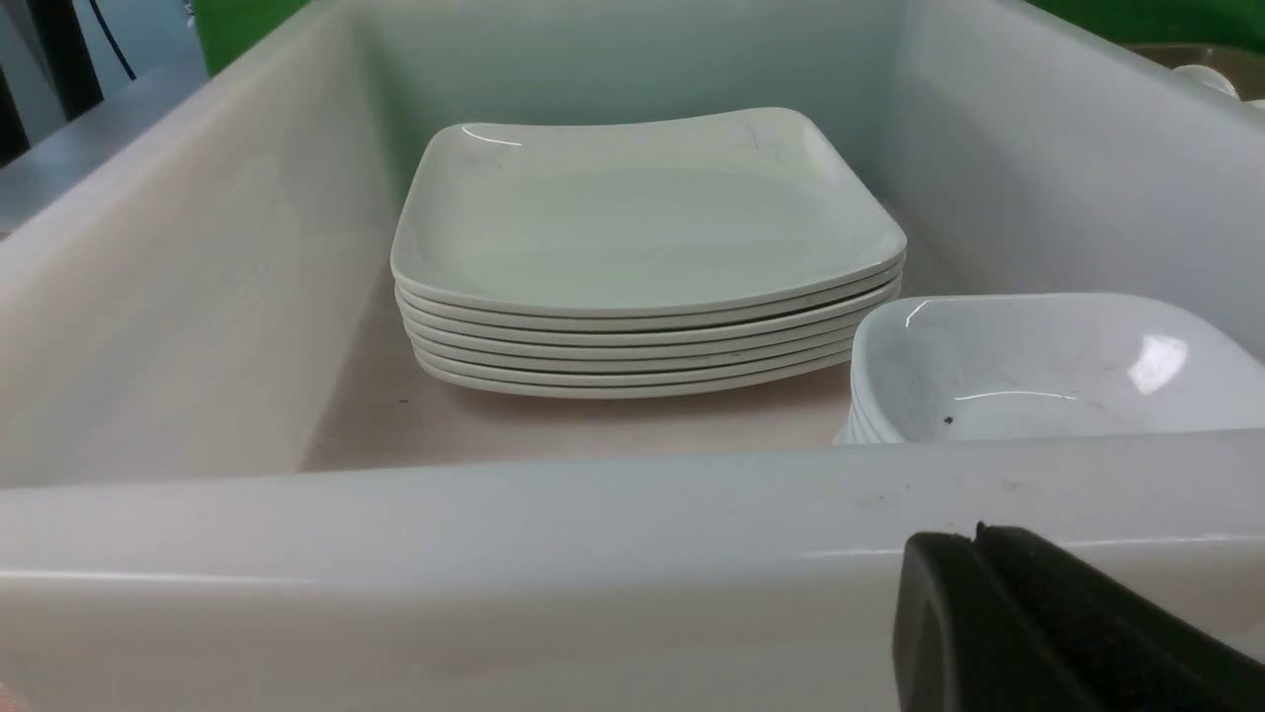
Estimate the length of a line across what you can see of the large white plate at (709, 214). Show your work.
Real size ≈ 23.6 cm
Opposite edges: (397, 228), (878, 203)
Apparent size = sqrt((878 - 397)^2 + (228 - 203)^2) = 482 px
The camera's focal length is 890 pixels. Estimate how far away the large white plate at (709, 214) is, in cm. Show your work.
Depth = focal length * real size / apparent size = 890 * 23.6 / 482 = 43.6 cm
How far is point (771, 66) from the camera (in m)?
0.567
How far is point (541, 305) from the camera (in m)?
0.357
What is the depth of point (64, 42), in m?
0.805
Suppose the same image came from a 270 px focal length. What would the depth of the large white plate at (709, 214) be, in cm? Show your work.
Depth = focal length * real size / apparent size = 270 * 23.6 / 482 = 13.2 cm
